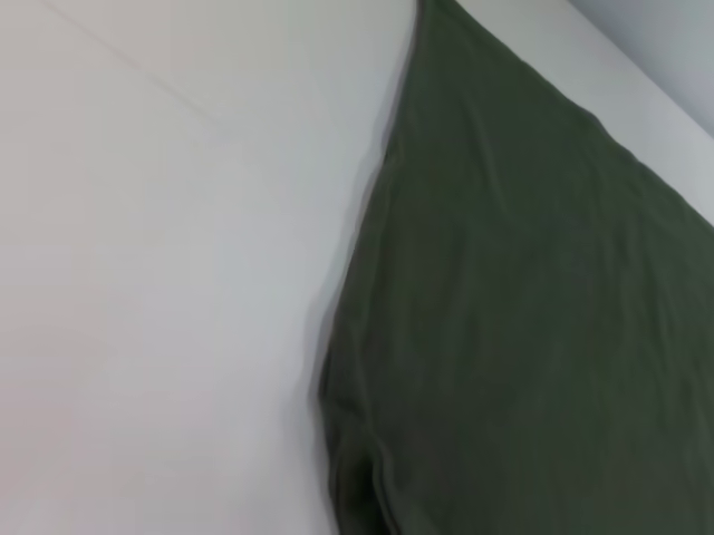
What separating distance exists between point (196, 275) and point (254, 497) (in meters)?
0.08

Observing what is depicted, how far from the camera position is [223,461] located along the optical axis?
209 millimetres

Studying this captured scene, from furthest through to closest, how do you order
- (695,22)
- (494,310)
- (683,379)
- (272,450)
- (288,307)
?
1. (695,22)
2. (683,379)
3. (494,310)
4. (288,307)
5. (272,450)

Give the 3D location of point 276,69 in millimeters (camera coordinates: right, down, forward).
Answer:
(-37, -103, 346)

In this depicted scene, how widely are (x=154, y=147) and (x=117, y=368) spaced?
0.10m

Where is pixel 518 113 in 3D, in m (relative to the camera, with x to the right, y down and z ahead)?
(0.124, -0.117, 0.501)

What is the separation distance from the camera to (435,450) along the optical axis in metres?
0.26

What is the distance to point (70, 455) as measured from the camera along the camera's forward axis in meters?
0.18

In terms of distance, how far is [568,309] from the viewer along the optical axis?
1.287ft

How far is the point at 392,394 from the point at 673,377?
0.25 metres

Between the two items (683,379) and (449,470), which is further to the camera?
(683,379)

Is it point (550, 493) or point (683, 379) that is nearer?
point (550, 493)

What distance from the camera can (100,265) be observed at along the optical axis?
221 millimetres

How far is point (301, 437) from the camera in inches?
9.12

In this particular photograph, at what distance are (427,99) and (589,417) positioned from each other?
0.690ft

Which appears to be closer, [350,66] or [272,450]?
[272,450]

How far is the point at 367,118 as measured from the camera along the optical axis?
14.77 inches

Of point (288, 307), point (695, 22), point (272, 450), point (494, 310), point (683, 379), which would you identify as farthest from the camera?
point (695, 22)

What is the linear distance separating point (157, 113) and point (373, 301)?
0.383 feet

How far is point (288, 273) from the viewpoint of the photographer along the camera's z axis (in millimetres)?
270

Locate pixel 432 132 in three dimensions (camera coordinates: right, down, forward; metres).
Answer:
(0.049, -0.084, 0.406)

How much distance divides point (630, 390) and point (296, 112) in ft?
0.79

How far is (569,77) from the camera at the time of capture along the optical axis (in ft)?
2.06
